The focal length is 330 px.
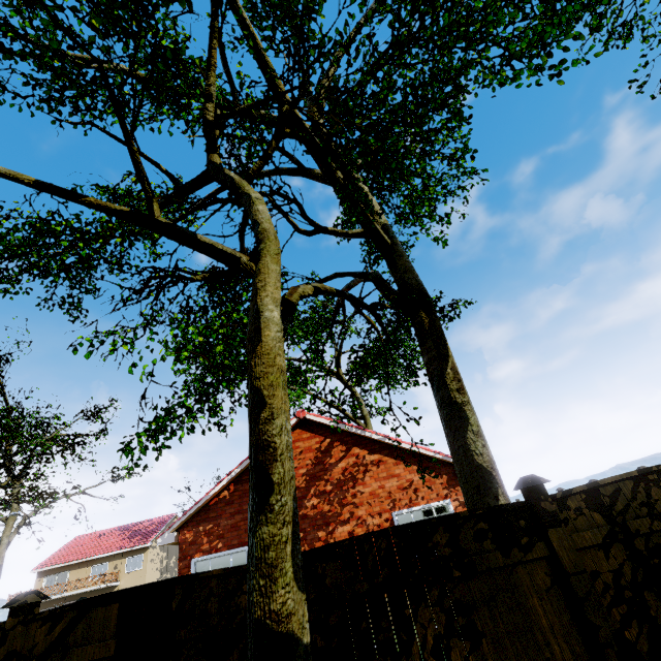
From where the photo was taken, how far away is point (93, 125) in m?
6.66

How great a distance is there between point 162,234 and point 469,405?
22.8ft

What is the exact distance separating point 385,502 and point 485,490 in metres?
5.57

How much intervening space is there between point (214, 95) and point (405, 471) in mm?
12021

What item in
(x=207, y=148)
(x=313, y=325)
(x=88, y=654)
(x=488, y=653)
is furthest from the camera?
(x=313, y=325)

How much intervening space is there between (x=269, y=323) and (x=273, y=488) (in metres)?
1.60

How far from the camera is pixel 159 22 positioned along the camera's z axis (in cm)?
785

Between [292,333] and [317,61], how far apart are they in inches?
649

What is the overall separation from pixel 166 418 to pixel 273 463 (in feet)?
11.4

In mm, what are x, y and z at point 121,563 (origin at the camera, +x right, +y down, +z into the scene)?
(-23157, 25787, 36594)

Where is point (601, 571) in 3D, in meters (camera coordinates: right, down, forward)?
(2.75, 2.45, 3.36)

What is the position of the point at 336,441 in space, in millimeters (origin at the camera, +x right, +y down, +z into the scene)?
(218, 4260, 12680)

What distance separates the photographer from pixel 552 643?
3137 millimetres

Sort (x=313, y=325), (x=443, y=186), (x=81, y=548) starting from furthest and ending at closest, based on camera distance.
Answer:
1. (x=81, y=548)
2. (x=313, y=325)
3. (x=443, y=186)

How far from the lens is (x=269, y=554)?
7.80 ft

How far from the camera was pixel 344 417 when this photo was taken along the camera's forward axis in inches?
1457

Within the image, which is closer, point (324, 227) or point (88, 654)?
point (88, 654)

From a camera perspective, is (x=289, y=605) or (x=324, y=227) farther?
(x=324, y=227)

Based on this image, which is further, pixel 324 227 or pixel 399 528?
pixel 324 227

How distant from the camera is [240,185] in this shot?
5320 millimetres

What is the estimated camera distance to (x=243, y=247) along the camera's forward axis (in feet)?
29.6

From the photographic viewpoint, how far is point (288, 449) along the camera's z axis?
9.41 feet

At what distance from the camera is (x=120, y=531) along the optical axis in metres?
41.5
